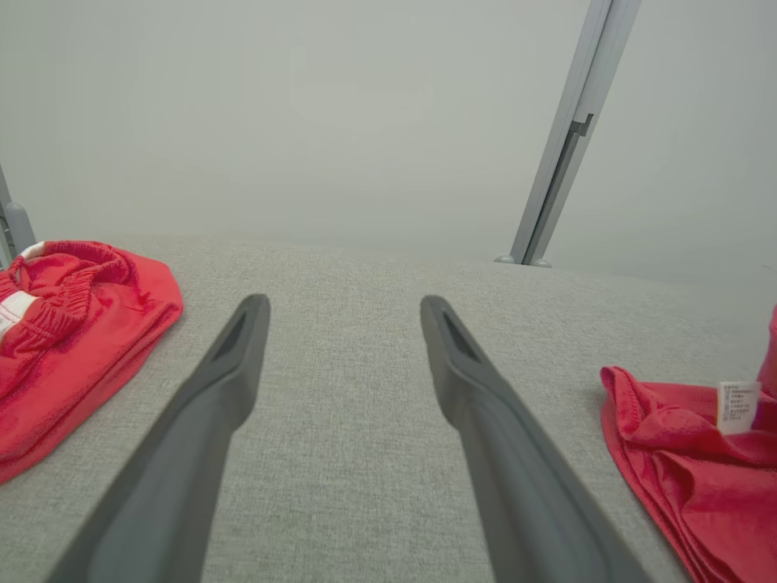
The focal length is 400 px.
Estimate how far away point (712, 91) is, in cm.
58.2
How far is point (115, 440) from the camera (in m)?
0.210
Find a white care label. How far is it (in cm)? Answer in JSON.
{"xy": [736, 393], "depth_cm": 21.6}
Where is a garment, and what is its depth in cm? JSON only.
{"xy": [43, 342], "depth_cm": 22.4}
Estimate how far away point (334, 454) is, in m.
0.213
